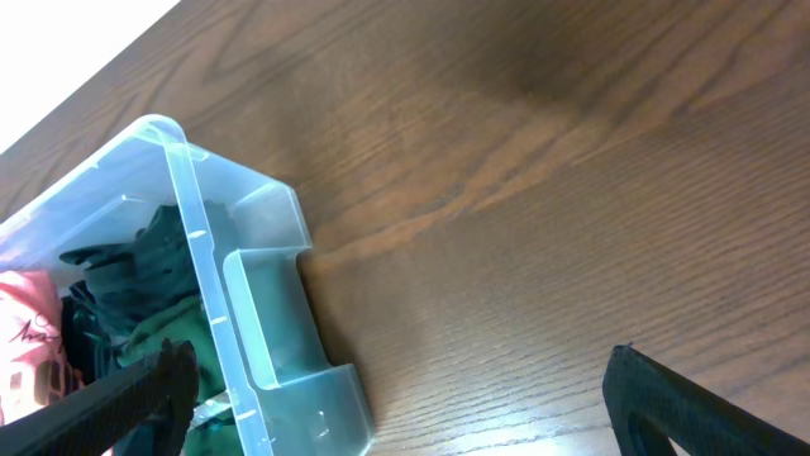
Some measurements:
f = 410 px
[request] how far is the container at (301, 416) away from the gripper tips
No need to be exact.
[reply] around 17 cm
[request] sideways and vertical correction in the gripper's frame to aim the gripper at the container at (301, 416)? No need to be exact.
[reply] left: 6 cm, down: 13 cm
